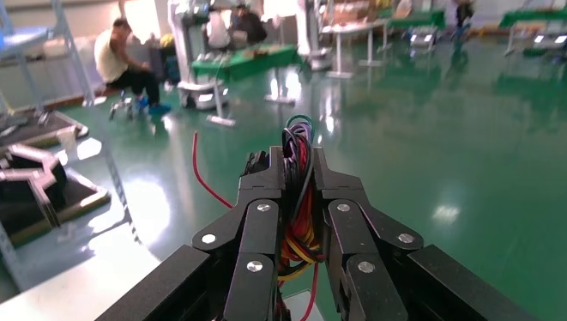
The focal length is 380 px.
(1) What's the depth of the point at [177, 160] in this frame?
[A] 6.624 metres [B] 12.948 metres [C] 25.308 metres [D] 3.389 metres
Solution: [D] 3.389 metres
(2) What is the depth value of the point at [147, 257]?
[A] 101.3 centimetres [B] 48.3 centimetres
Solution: [A] 101.3 centimetres
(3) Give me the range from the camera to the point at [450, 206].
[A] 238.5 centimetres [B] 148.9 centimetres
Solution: [A] 238.5 centimetres
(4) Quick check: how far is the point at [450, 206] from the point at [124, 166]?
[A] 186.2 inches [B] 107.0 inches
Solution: [B] 107.0 inches
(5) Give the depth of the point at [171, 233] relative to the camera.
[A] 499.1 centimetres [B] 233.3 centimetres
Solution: [B] 233.3 centimetres
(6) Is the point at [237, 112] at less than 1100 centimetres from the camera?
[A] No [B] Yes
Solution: [B] Yes
